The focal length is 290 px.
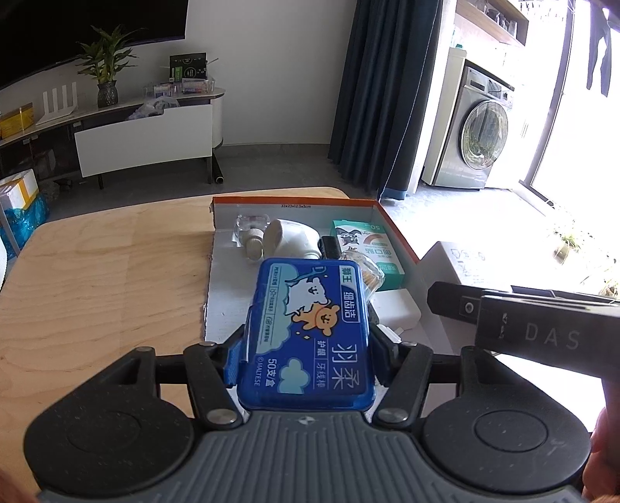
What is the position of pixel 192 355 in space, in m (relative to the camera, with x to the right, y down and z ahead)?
(-0.040, 0.031, 0.090)

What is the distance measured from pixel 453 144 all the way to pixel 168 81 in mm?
1587

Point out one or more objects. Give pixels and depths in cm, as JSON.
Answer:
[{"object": "table", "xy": [97, 278], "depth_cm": 26.8}, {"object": "blue box", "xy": [310, 332], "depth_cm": 12.6}]

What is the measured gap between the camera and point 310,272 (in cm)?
15.2

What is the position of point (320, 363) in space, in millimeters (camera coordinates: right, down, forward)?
(5, 40, 115)

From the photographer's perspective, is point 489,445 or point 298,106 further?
point 298,106

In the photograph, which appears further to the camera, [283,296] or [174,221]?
[174,221]

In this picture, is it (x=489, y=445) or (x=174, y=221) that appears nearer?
(x=489, y=445)

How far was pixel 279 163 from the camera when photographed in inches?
60.40

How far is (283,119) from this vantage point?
149.9cm

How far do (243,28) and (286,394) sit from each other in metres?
1.596

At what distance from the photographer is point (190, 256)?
12.48 inches

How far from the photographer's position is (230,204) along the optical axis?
1.113 feet

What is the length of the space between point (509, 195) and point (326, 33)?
1862 mm

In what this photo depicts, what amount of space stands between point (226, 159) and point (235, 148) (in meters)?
0.081

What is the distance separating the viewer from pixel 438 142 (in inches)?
57.44

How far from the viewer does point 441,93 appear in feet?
4.173

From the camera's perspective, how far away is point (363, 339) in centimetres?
12.3
